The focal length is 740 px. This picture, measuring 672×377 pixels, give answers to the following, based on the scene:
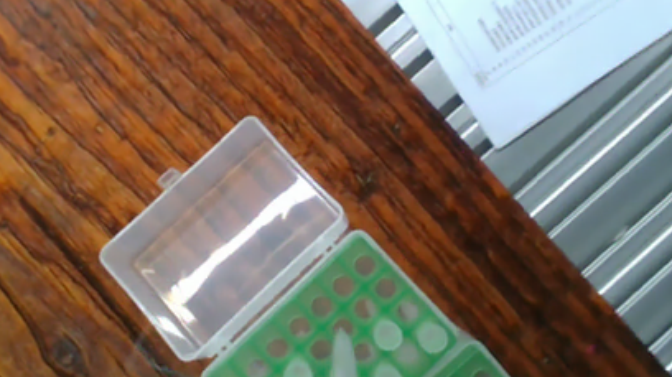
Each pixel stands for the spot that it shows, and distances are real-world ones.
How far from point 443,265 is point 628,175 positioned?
0.512ft

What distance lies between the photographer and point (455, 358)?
0.414m

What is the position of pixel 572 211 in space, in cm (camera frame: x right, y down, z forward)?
(17.8, 1.7, 55.4)

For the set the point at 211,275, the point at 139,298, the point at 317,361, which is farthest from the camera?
the point at 211,275

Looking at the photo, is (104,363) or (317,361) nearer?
(317,361)

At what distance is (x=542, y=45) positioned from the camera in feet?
1.796

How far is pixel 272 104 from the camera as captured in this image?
1.765 feet

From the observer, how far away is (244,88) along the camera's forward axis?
53.7 centimetres

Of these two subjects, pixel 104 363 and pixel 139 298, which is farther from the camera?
pixel 104 363

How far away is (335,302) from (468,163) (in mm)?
188

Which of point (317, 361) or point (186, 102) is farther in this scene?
point (186, 102)

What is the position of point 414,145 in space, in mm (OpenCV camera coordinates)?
(58, -31, 545)

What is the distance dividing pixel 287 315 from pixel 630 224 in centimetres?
29.3

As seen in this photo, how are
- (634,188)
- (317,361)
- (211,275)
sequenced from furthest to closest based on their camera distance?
(634,188)
(211,275)
(317,361)

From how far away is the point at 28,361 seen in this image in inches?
20.99

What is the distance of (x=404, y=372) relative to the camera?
0.408 metres

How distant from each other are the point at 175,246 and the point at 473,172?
0.221m

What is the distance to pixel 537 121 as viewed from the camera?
0.549 meters

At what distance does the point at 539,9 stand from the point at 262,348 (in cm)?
32.2

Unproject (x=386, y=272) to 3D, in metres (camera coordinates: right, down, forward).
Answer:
(0.028, 0.047, 0.412)

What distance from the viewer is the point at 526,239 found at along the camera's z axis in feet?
1.806

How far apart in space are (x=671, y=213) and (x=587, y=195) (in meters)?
0.067

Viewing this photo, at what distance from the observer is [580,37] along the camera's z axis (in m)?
0.549
